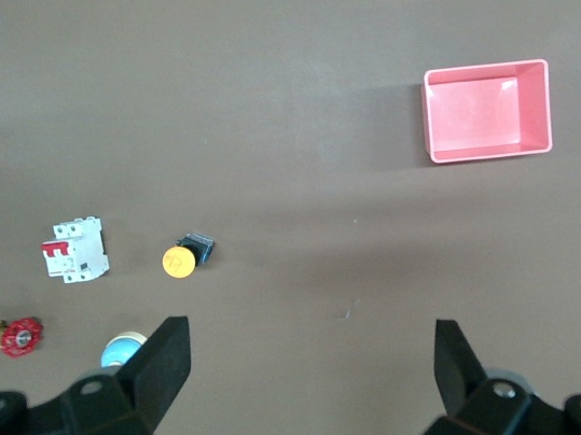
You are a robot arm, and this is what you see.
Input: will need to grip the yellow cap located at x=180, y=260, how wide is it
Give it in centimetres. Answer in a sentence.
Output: The yellow cap located at x=180, y=260 has a width of 3.9cm.
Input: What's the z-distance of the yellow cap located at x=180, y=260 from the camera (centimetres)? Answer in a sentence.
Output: Measured from the camera, the yellow cap located at x=180, y=260 is 51.0cm away.
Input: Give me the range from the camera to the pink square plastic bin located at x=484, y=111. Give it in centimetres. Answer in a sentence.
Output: In camera coordinates, the pink square plastic bin located at x=484, y=111 has a depth of 55.7cm.
